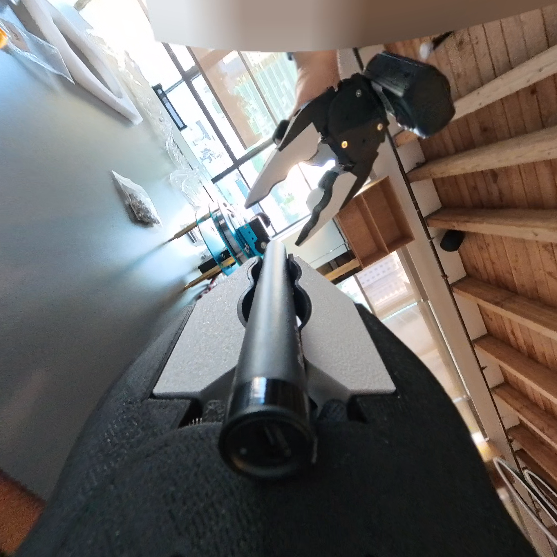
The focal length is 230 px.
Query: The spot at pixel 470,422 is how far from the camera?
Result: 4773 mm
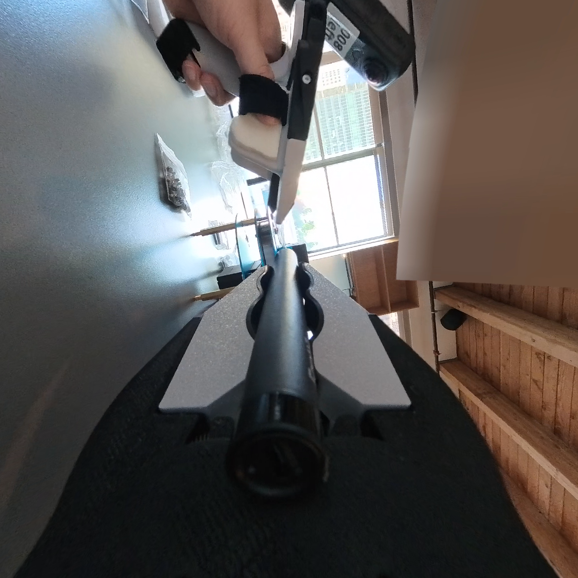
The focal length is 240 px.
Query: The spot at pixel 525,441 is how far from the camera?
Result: 2459 mm
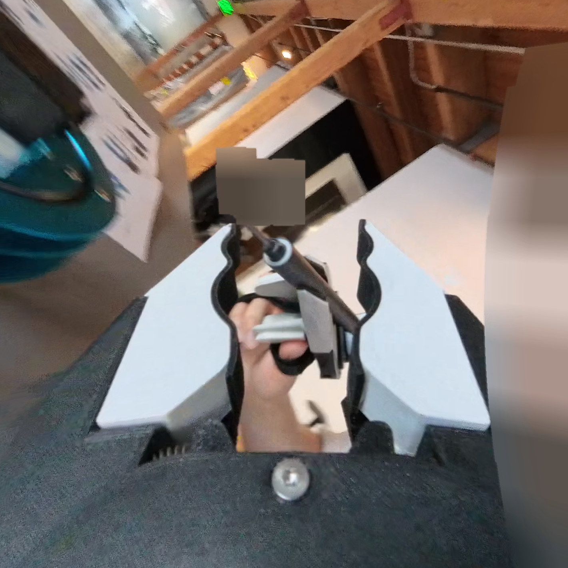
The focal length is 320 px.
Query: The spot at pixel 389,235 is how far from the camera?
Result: 2835 mm
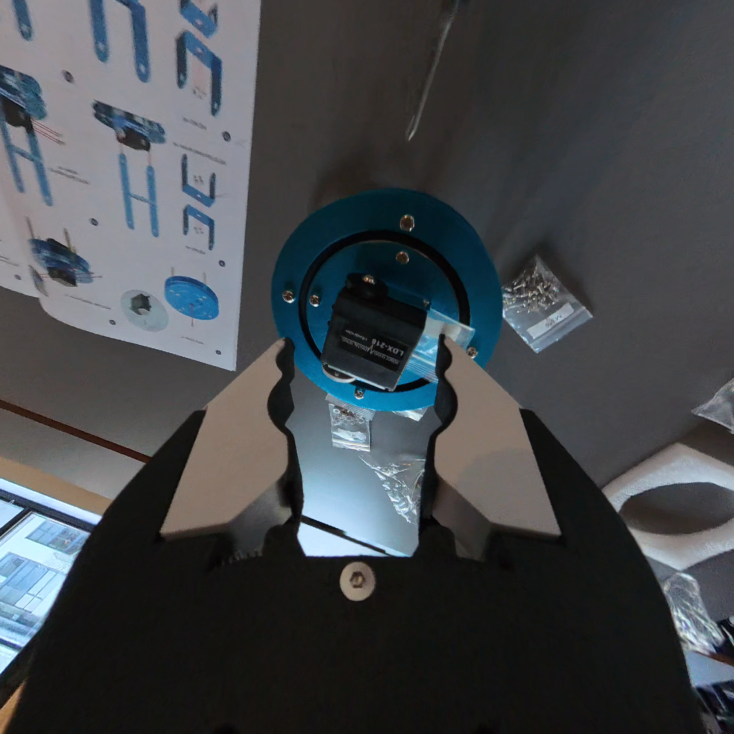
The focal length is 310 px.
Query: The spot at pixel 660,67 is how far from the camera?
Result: 145 mm
